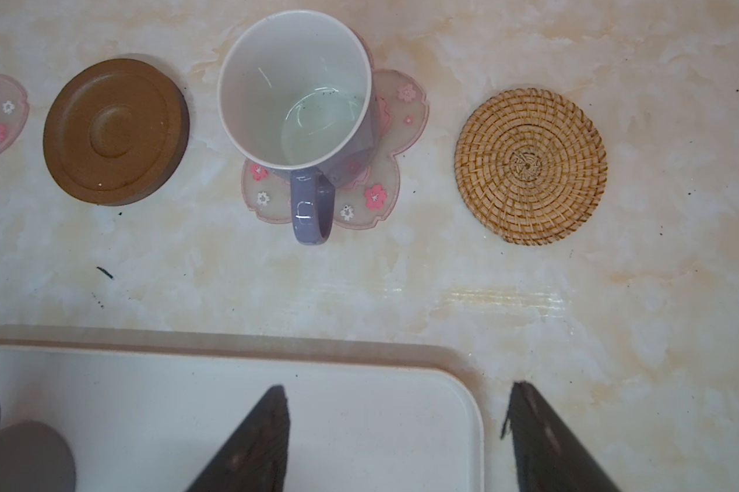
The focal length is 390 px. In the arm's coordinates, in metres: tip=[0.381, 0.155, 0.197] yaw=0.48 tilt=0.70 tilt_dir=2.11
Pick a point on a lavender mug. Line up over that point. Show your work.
Lavender mug: at (297, 92)
Going straight down, the gripper lands at: (408, 332)
Error right in the image ≈ -0.083 m
Error up in the image ≈ 0.159 m
Image right, in the arm's axes = (cos(yaw), sin(yaw)) = (cos(0.48), sin(0.48)) = (0.887, 0.462)
Image up, in the arm's axes = (-sin(yaw), cos(yaw)) = (-0.462, 0.887)
Move = error right * image right + error up * image up = -0.083 * (0.887, 0.462) + 0.159 * (-0.462, 0.887) = (-0.147, 0.103) m
New position = tip + move = (0.381, 0.155) + (-0.147, 0.103) = (0.234, 0.258) m
Length of the move = sqrt((-0.147)^2 + 0.103^2) = 0.179 m
Lined up to begin with (within 0.02 m)? 0.179 >= 0.02, so no
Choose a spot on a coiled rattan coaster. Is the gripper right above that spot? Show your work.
Coiled rattan coaster: at (530, 165)
Going straight down, the gripper lands at: (408, 332)
Error right in the image ≈ 0.089 m
Error up in the image ≈ 0.110 m
Image right, in the arm's axes = (cos(yaw), sin(yaw)) = (cos(0.48), sin(0.48)) = (0.887, 0.462)
Image up, in the arm's axes = (-sin(yaw), cos(yaw)) = (-0.462, 0.887)
Move = error right * image right + error up * image up = 0.089 * (0.887, 0.462) + 0.110 * (-0.462, 0.887) = (0.028, 0.139) m
New position = tip + move = (0.381, 0.155) + (0.028, 0.139) = (0.409, 0.294) m
Length of the move = sqrt(0.028^2 + 0.139^2) = 0.142 m
Lined up (within 0.02 m)? 0.142 >= 0.02, so no
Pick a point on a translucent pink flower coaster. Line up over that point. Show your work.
Translucent pink flower coaster: at (406, 116)
Going straight down, the gripper lands at: (408, 332)
Error right in the image ≈ -0.002 m
Error up in the image ≈ 0.148 m
Image right, in the arm's axes = (cos(yaw), sin(yaw)) = (cos(0.48), sin(0.48)) = (0.887, 0.462)
Image up, in the arm's axes = (-sin(yaw), cos(yaw)) = (-0.462, 0.887)
Move = error right * image right + error up * image up = -0.002 * (0.887, 0.462) + 0.148 * (-0.462, 0.887) = (-0.070, 0.130) m
New position = tip + move = (0.381, 0.155) + (-0.070, 0.130) = (0.311, 0.285) m
Length of the move = sqrt((-0.070)^2 + 0.130^2) = 0.148 m
Lined up to begin with (within 0.02 m)? 0.148 >= 0.02, so no
